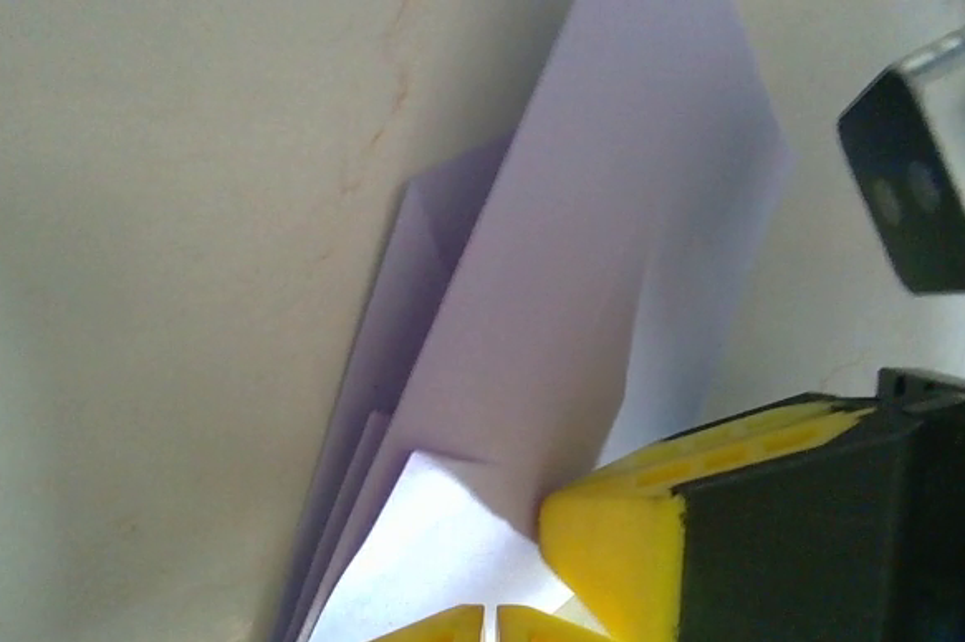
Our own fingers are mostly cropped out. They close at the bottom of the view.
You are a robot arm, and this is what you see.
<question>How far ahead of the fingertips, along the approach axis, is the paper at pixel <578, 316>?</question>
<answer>6.9 cm ahead.</answer>
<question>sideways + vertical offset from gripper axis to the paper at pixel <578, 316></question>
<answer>It's 2.0 cm to the right and 2.5 cm up in the gripper's frame.</answer>
